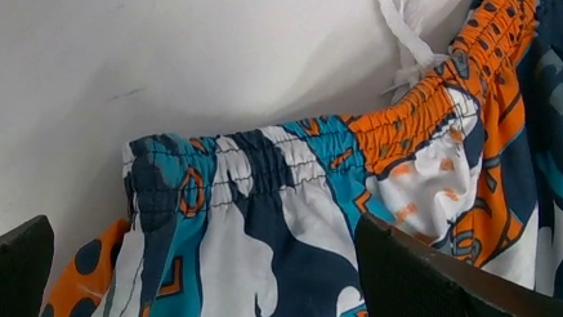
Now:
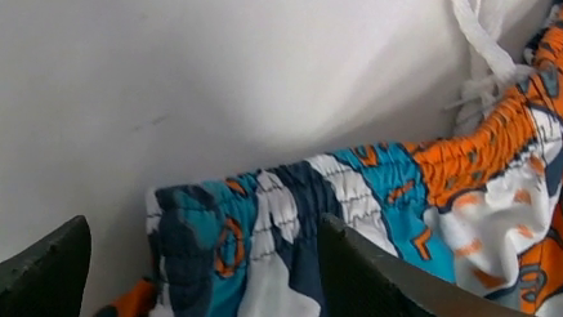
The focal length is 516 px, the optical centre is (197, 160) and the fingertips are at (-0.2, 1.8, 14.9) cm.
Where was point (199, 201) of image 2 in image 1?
[165, 146]
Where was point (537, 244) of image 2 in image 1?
[468, 211]
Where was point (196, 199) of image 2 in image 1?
[163, 145]
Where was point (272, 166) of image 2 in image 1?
[230, 133]
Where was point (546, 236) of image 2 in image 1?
[475, 205]
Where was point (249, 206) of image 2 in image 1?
[209, 162]
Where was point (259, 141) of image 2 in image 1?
[220, 113]
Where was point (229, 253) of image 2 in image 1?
[192, 197]
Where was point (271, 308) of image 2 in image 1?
[229, 248]
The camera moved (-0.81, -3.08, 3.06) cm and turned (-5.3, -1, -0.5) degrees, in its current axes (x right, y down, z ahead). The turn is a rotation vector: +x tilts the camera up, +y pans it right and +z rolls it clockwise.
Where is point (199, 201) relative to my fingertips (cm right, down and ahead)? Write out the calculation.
Same point in image 1: (165, 146)
Lens distortion: small
Corrected for the turn = (165, 146) rotated by (5.3, 1, 0.5) degrees = (174, 98)
Disparity in y = 98 - 201 = -103 px
Pixels from centre = 98 - 160 = -62 px
Depth = (focal length * move down - pixels from centre * move ahead) / disparity = (516 * (-3.08) - (-62) * 3.06) / (-103) = (-1589.28 - (-189.72)) / (-103) = -1399.56 / (-103) = 13.6 cm
Right of the camera = (x - centre x) * depth / focal length = (199 - 197) * 13.6 / 516 = 0.1 cm
Down from the camera = (y - centre y) * depth / focal length = (201 - 160) * 13.6 / 516 = 1.1 cm
Offset = (right, down, depth) - fingertips = (0.1, 1.1, 13.6) - (-0.2, 1.8, 14.9) = (0.3, -0.7, -1.3) cm
Between the fingers? maybe
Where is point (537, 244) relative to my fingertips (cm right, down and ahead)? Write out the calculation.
Same point in image 1: (468, 211)
Lens distortion: small
Corrected for the turn = (468, 211) rotated by (5.3, 1, 0.5) degrees = (478, 166)
Disparity in y = 166 - 244 = -78 px
Pixels from centre = 166 - 160 = 6 px
Depth = (focal length * move down - pixels from centre * move ahead) / disparity = (516 * (-3.08) - 6 * 3.06) / (-78) = (-1589.28 - 18.36) / (-78) = -1607.64 / (-78) = 20.6 cm
Right of the camera: about 13.9 cm
Down from the camera: about 3.4 cm
Offset = (right, down, depth) - fingertips = (13.9, 3.4, 20.6) - (-0.2, 1.8, 14.9) = (14.1, 1.6, 5.7) cm
Between the fingers? no
